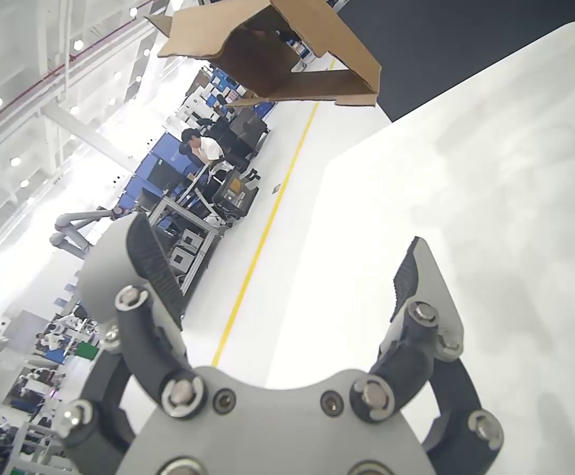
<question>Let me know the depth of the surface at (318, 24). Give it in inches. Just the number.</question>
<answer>5.2</answer>
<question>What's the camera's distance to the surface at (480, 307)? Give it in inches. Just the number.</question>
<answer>11.7</answer>
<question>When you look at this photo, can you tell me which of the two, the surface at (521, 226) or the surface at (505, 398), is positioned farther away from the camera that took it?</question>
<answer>surface at (521, 226)</answer>
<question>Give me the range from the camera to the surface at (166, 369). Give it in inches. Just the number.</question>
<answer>2.6</answer>
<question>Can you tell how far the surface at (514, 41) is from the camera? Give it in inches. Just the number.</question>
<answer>31.3</answer>
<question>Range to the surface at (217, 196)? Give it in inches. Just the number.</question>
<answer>121.4</answer>
